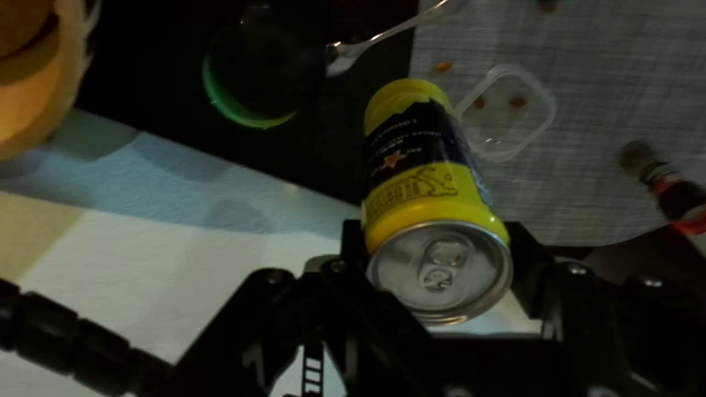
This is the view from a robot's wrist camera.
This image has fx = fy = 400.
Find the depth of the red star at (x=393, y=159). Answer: 6 inches.
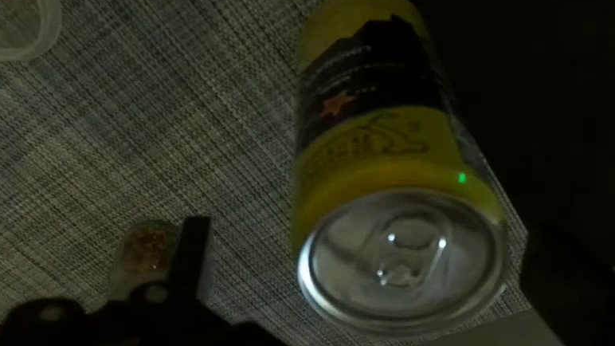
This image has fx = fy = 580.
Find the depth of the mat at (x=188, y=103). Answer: 11 inches.
